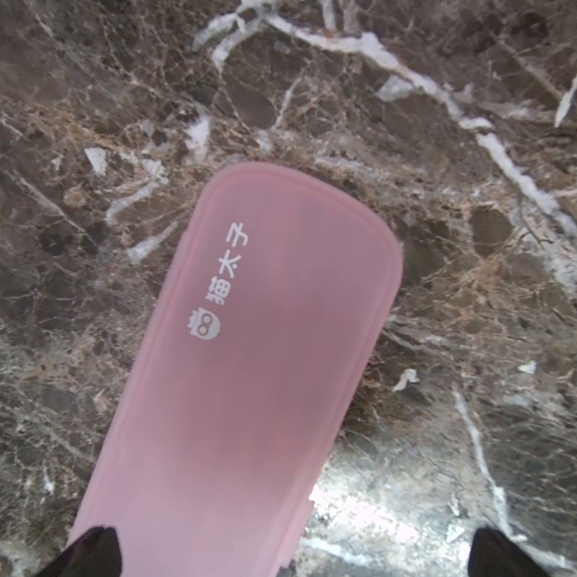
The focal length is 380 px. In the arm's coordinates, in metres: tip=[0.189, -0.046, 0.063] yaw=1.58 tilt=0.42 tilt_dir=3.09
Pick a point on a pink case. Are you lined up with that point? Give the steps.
Pink case: at (250, 408)
Where the gripper would land: (290, 484)
Gap right in the picture ≈ -0.014 m
Gap up in the picture ≈ 0.025 m
Picture right, in the arm's axes = (cos(yaw), sin(yaw)) = (cos(1.58), sin(1.58)) = (-0.009, 1.000)
Picture up, in the arm's axes = (-sin(yaw), cos(yaw)) = (-1.000, -0.009)
Move = gap right · picture right + gap up · picture up = -0.014 · (-0.009, 1.000) + 0.025 · (-1.000, -0.009) = (-0.025, -0.014) m
Goal = tip + move = (0.189, -0.046) + (-0.025, -0.014) = (0.164, -0.060) m
Distance to move = √((-0.025)² + (-0.014)²) = 0.029 m
Lined up (within 0.02 m)? 0.029 ≥ 0.02, so no
